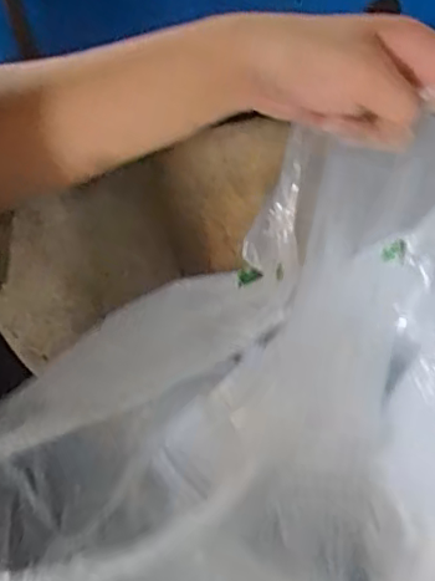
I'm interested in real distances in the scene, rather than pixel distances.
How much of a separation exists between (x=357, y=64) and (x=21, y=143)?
0.620 feet

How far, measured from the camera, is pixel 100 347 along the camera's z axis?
362 millimetres

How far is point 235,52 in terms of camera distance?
1.122ft

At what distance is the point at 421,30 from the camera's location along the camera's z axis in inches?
13.00

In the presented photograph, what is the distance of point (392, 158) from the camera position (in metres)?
0.393

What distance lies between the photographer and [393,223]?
1.417ft

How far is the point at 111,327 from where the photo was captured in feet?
1.242

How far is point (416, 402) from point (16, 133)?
29.5cm

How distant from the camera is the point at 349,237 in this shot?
0.444 metres

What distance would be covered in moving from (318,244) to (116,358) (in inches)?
6.23

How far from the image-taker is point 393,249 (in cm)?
44.4

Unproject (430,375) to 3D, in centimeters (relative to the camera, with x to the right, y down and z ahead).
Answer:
(13.7, 5.3, 44.0)

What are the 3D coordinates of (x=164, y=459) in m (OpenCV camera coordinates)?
(-0.034, 0.112, 0.491)

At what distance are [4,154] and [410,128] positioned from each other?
0.222 m

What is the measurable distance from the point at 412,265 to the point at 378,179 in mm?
71

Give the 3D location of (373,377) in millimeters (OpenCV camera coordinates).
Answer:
(104, 56, 460)

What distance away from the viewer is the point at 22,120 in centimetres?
39.1
